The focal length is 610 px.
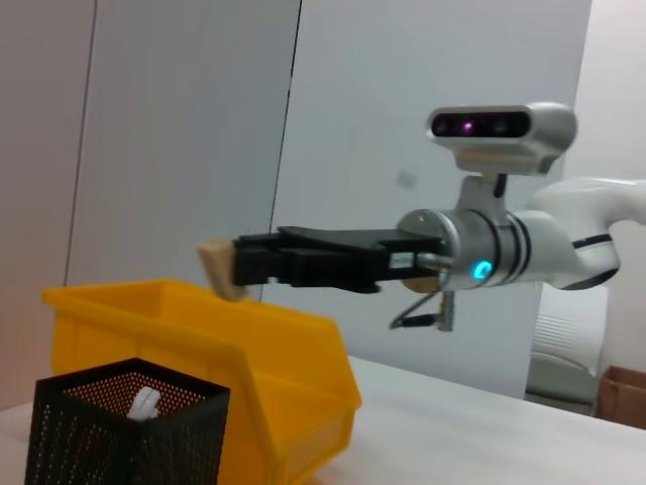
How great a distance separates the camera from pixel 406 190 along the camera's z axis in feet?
2.923

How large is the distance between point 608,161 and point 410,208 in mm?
2106

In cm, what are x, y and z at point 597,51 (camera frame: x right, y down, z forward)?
(119.4, -82.6, 263.8)

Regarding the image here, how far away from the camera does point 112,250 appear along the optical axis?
637mm

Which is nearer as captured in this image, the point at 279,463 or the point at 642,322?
the point at 279,463

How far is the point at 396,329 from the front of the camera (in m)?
0.904

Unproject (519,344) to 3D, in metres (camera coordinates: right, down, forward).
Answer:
(0.280, 0.136, 0.852)

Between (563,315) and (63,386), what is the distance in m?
2.604

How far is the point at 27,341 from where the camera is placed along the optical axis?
55.5 centimetres

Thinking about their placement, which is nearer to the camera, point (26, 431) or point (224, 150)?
point (26, 431)

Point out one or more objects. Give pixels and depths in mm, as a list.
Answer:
- holder (121, 429): 285 mm

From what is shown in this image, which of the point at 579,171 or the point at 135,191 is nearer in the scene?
the point at 135,191

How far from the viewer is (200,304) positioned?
569 millimetres

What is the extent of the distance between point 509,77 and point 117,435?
0.731 metres

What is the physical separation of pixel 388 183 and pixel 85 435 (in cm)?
66.6

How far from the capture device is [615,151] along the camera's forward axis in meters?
2.639

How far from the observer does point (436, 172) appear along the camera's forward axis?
2.874ft

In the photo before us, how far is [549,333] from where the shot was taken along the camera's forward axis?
104.72 inches
